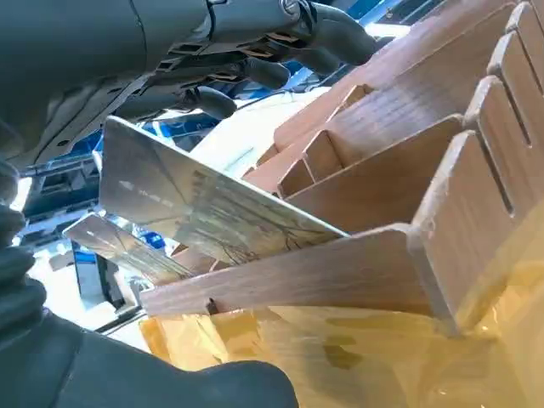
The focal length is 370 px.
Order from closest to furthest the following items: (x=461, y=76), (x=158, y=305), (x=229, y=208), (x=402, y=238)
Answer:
(x=402, y=238), (x=229, y=208), (x=461, y=76), (x=158, y=305)

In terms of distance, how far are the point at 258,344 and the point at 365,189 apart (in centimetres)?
6.2

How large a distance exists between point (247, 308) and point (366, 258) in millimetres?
60

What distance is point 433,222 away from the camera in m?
0.060

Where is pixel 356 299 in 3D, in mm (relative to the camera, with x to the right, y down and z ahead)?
(19, 21, 81)

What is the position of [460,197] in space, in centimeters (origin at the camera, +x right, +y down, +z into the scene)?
(3.4, -0.1, 6.5)

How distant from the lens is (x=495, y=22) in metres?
0.127

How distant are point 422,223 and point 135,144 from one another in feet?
0.191

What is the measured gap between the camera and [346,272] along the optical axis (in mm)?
79

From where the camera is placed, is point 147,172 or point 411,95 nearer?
point 147,172

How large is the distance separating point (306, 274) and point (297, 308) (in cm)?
1.4

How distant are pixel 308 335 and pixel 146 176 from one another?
5.9 centimetres

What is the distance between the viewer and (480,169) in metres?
0.071

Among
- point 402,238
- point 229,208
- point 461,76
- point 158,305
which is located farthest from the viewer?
point 158,305

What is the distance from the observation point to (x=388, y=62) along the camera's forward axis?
0.205 meters

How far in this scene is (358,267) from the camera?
0.249 ft

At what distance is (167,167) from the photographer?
81 millimetres

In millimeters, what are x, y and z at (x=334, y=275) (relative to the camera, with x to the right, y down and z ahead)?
(14, 16, 83)

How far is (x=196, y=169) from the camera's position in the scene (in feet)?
0.254

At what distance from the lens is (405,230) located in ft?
0.205

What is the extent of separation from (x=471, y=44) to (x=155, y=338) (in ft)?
0.686

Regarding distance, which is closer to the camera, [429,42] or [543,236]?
[543,236]

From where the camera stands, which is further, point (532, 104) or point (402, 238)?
point (532, 104)
